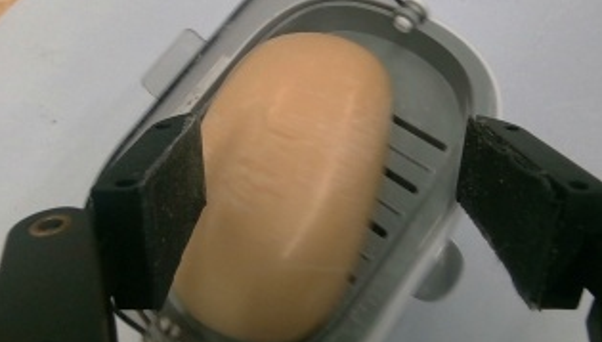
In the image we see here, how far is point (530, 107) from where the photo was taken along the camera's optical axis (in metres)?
0.17

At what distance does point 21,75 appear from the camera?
181 mm

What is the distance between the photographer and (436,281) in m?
0.16

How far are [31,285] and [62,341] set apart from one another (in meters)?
0.01

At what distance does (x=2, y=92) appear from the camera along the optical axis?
18.0 cm

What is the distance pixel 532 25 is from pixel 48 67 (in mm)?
215

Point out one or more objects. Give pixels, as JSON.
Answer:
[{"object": "small clear oval container", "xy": [465, 86]}]

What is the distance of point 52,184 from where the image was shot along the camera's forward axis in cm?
17.3

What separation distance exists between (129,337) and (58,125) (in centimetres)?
9.3

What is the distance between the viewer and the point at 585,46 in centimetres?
17.7

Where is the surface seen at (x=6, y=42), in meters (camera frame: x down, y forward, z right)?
(-0.058, 0.184, -0.132)

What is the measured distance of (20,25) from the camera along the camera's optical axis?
0.610 ft

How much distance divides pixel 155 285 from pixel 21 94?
0.491 feet

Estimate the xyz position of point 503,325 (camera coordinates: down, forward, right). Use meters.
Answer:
(0.059, 0.160, 0.078)

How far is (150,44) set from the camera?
18.3 centimetres
